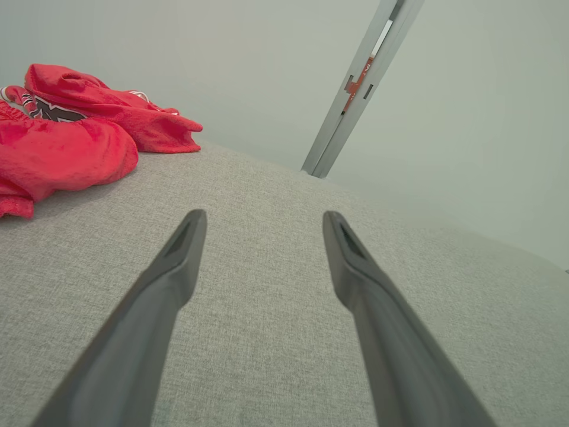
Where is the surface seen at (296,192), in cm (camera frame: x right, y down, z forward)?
(1.7, -3.0, 39.8)

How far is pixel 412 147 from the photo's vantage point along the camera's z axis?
76.5 centimetres

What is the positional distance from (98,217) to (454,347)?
0.341 meters

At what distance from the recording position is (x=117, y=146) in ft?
0.872

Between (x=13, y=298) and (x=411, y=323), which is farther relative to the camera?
(x=13, y=298)

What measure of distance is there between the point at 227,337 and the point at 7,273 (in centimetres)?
15.4

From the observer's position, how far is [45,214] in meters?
0.214

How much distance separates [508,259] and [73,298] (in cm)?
61.6

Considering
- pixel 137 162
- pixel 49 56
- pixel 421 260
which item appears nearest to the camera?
pixel 137 162

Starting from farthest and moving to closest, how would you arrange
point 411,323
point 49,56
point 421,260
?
point 49,56, point 421,260, point 411,323

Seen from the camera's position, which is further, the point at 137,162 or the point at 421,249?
the point at 421,249

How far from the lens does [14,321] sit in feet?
0.507

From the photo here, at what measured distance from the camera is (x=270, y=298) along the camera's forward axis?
9.41 inches

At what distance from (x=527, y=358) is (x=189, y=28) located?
2.507ft

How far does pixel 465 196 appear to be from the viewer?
849 millimetres

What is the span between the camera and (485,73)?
2.183ft

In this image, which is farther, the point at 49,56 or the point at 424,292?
the point at 49,56

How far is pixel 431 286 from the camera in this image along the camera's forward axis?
1.115 ft

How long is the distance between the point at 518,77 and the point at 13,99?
0.974 meters

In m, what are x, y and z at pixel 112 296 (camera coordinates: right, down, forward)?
(-0.118, 0.058, 0.189)

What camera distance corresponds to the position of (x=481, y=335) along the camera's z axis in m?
0.309

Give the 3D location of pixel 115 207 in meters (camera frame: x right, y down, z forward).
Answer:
(-0.154, -0.006, 0.248)

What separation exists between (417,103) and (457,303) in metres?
0.528
